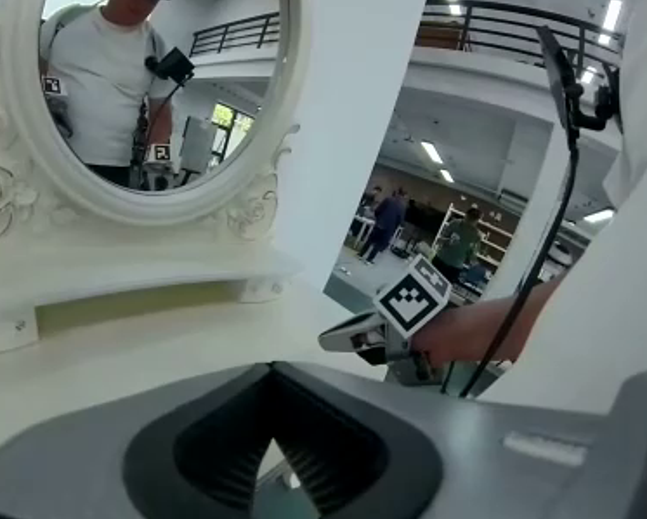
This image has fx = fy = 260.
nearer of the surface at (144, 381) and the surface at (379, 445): The surface at (379, 445)
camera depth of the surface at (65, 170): 25.4 cm
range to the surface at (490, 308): 32.4 cm
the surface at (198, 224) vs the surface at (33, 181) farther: The surface at (198, 224)
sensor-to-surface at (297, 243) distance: 93.5 cm
